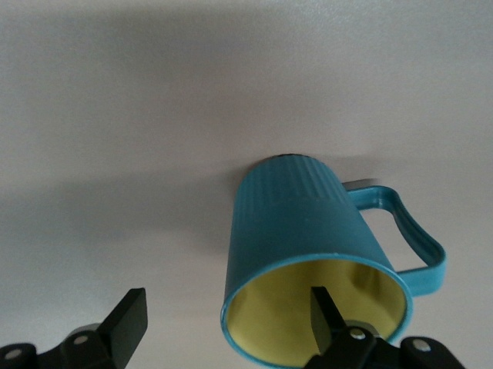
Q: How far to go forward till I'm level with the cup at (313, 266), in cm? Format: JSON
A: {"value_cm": 2.8}
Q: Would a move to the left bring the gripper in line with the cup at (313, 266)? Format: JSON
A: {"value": false}
